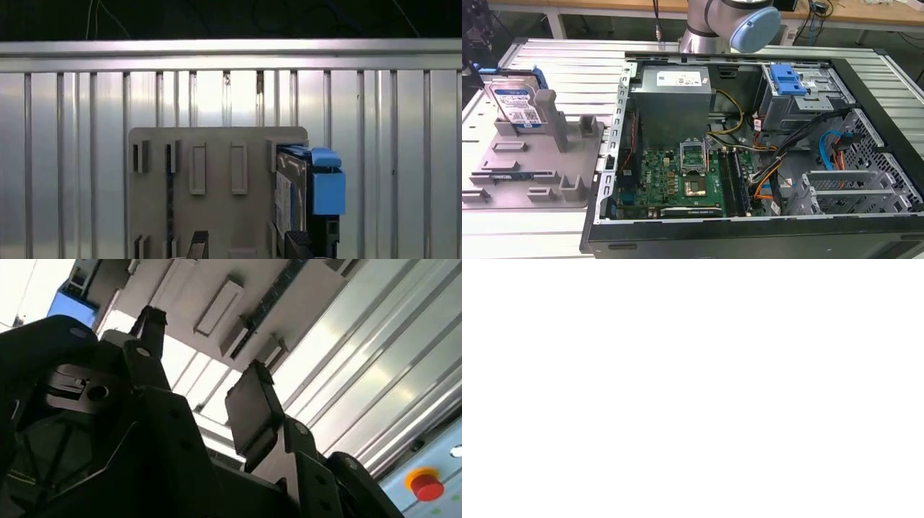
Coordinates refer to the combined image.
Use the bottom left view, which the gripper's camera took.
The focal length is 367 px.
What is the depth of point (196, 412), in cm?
40.0
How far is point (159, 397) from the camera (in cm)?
9.0
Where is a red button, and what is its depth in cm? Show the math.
Position in the image: (424, 483)
Edges: (417, 498), (436, 478)
Apparent span = sqrt((436 - 417)^2 + (498 - 478)^2) = 28 px
Actual span: about 2.9 cm
Depth = focal length * actual span / apparent span = 367 * 2.9 / 28 = 38.0 cm
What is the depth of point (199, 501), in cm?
6.7
